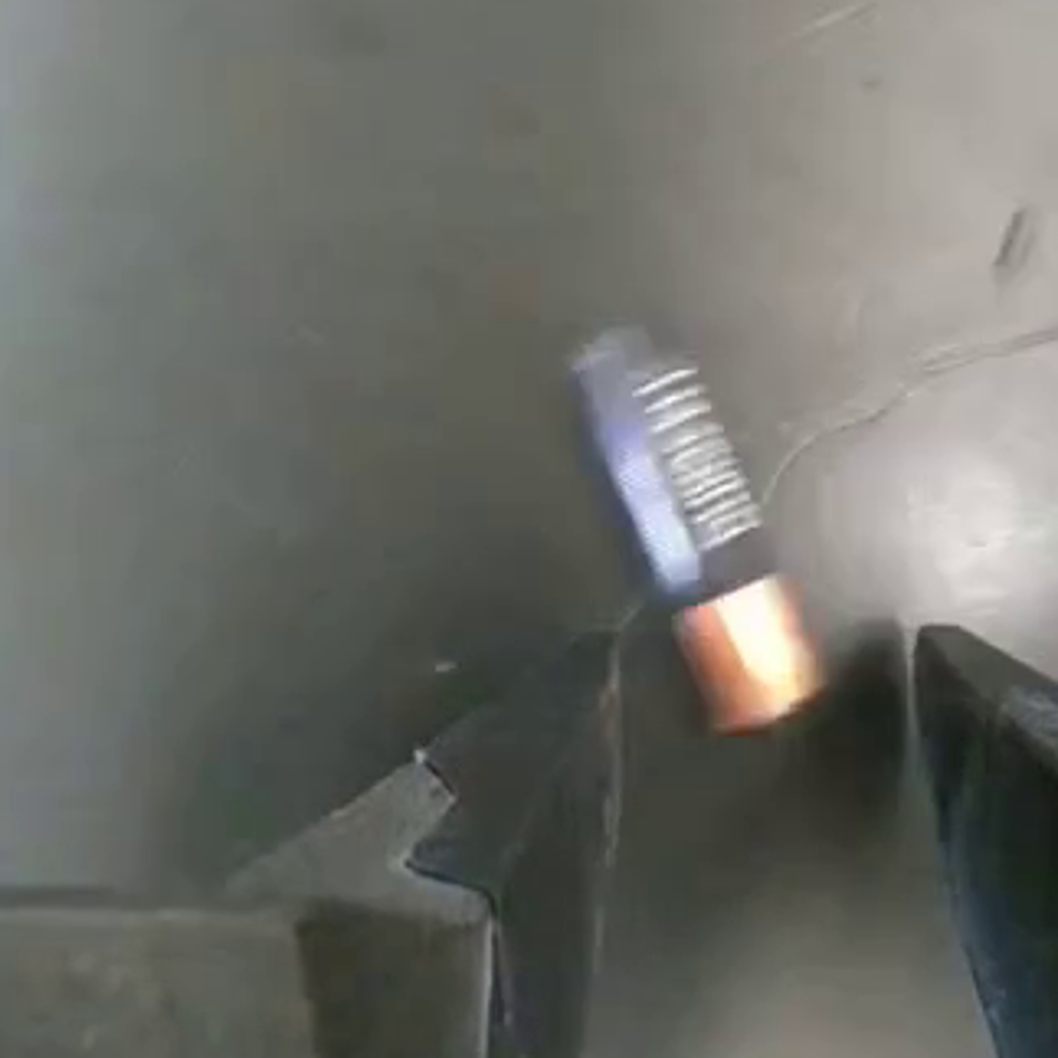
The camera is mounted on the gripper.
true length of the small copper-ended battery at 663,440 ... 44 mm
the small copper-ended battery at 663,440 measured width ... 13 mm
